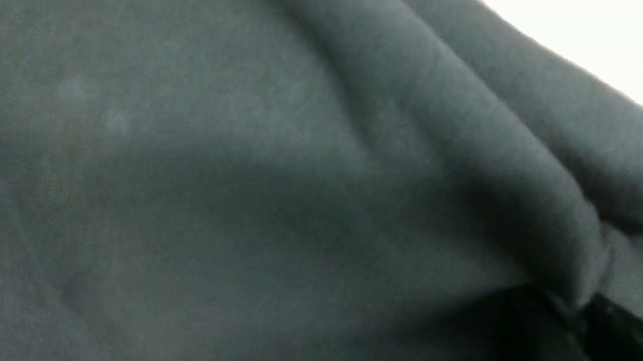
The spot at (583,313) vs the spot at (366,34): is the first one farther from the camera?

Nope

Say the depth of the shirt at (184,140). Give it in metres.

About 0.125 metres.

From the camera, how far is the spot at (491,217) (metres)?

The spot at (491,217) sits about 0.116 metres away.

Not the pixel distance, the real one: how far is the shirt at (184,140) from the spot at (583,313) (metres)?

~0.086 metres

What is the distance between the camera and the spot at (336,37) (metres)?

It's about 0.120 metres away.

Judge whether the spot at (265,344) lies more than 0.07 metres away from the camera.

Yep

